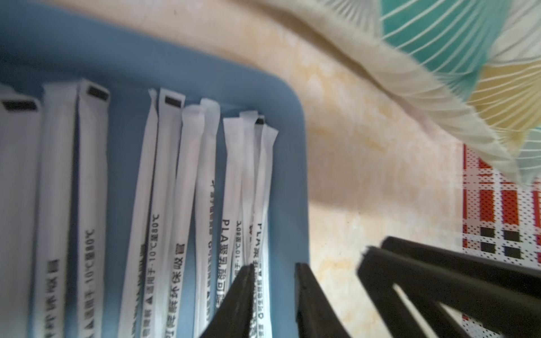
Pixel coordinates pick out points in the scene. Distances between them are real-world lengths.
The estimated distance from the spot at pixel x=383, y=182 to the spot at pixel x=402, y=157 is 61 mm.
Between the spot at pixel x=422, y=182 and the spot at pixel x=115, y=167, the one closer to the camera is the spot at pixel x=115, y=167.
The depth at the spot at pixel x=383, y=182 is 254 mm.
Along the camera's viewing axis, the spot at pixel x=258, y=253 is 145 mm out.
